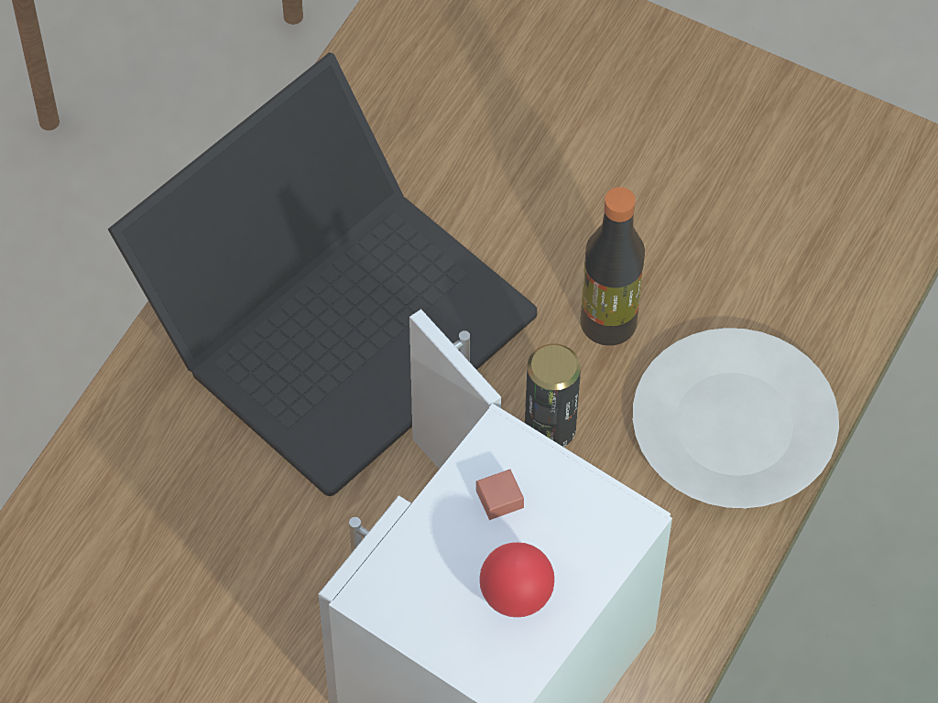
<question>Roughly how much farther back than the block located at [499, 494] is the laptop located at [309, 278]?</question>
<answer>about 1.4 ft</answer>
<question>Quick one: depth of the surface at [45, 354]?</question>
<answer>about 11.9 ft</answer>
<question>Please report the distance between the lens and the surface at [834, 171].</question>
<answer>about 9.8 ft</answer>
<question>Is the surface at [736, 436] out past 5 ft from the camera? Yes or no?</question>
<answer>yes</answer>
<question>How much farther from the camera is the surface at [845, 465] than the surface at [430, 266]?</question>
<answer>about 2.1 ft</answer>
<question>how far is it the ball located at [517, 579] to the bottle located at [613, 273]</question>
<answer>about 1.5 ft</answer>
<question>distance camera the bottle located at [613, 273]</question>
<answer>about 9.1 ft</answer>
